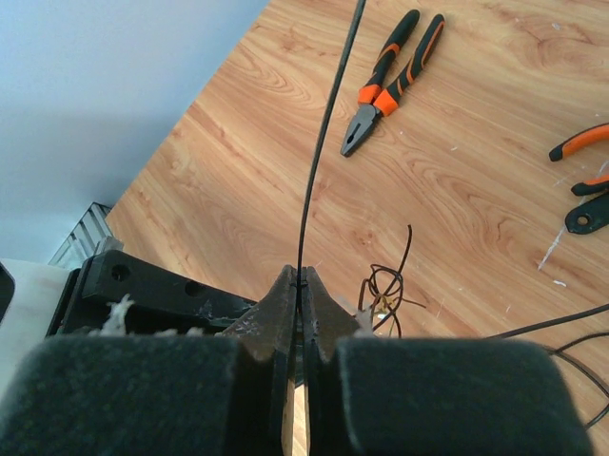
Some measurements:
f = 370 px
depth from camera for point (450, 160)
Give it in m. 0.394
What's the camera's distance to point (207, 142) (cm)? 58.8
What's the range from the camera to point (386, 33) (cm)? 48.2
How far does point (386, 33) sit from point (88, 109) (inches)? 18.3
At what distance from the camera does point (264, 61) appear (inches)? 22.9
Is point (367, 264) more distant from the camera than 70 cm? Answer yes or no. No
